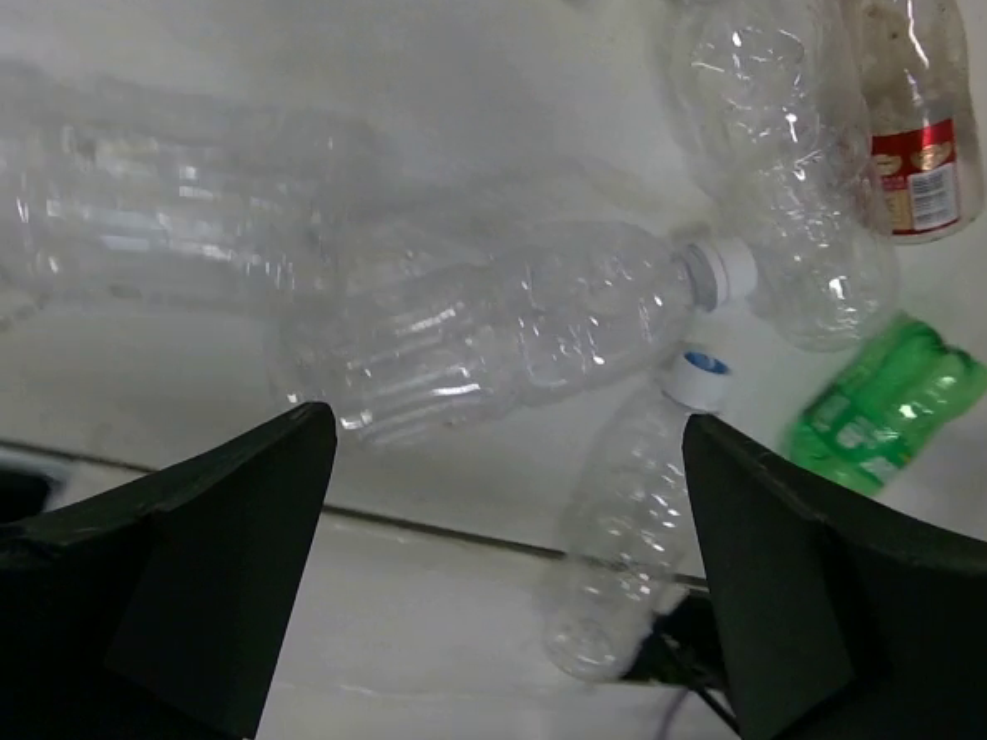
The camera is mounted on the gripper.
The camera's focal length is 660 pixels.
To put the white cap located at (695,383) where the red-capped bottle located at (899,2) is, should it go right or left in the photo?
Right
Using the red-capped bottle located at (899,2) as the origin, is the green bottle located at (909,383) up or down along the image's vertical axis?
Down
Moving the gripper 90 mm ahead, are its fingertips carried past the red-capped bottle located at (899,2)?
No
